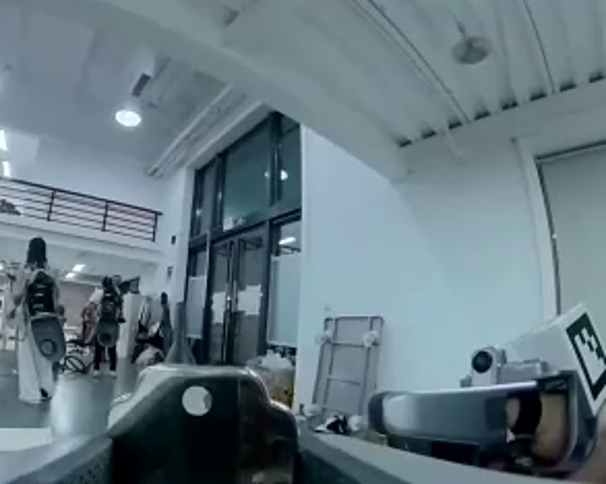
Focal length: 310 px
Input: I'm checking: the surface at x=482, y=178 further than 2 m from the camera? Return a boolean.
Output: true
